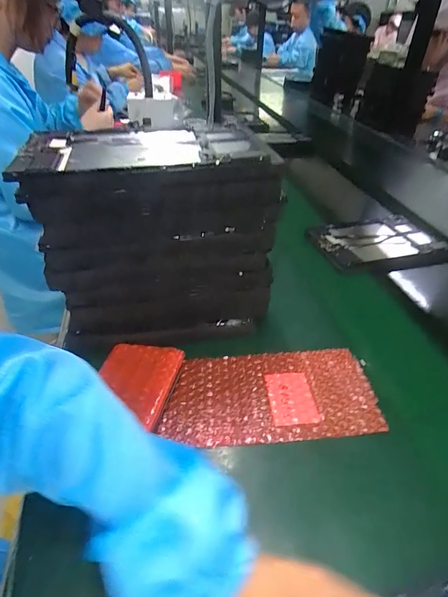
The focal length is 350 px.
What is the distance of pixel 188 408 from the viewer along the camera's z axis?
38.7 cm

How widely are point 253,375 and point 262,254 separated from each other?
14.4 cm

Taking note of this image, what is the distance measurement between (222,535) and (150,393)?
7.26 inches

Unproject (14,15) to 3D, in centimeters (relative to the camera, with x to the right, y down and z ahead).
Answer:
(-40.7, -55.0, 73.8)

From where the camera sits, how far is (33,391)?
0.25 metres

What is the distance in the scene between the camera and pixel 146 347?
16.69 inches

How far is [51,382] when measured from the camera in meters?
0.26

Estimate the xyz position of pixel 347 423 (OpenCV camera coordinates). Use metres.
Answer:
(0.132, 0.134, 0.366)

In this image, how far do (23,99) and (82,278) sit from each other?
57.7 cm

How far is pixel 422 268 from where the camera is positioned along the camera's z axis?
25.28 inches

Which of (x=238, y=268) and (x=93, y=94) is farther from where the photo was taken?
(x=93, y=94)

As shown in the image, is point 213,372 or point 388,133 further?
point 388,133

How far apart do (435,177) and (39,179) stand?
1.28m

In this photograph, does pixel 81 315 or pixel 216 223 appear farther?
pixel 81 315

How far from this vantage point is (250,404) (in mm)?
388

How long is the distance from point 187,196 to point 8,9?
72.0cm

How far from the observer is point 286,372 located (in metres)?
0.42

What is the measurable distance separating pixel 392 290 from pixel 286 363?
0.29m

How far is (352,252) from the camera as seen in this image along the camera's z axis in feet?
2.08

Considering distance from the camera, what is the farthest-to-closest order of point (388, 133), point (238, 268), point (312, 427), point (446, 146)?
point (388, 133), point (446, 146), point (238, 268), point (312, 427)

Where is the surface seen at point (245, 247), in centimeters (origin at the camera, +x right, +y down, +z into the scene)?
(2.4, -5.6, 39.8)

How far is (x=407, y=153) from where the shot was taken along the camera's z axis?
1.35 m

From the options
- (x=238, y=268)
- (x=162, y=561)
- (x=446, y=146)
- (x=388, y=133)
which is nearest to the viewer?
(x=162, y=561)
